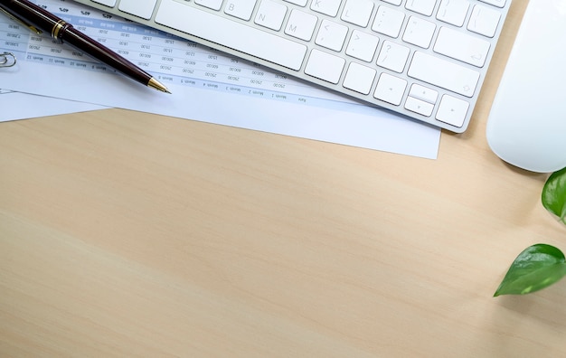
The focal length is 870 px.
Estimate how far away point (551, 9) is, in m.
0.486
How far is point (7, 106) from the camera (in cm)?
51.3
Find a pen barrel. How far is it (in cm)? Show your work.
Pixel: (103, 54)
Endpoints: (61, 30), (149, 80)
Size in the image = sqrt((149 - 61)^2 + (80 - 30)^2) = 101 px
True size: about 5.9 cm
Depth = focal length * true size / size in the image = 870 * 5.9 / 101 = 50.8 cm
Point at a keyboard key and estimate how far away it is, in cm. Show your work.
Pixel: (443, 73)
Endpoints: (410, 62), (476, 85)
Size in the image = sqrt((476 - 410)^2 + (85 - 62)^2) = 70 px
True size: about 4.0 cm
Depth = focal length * true size / size in the image = 870 * 4.0 / 70 = 49.7 cm
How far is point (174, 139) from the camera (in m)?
0.515
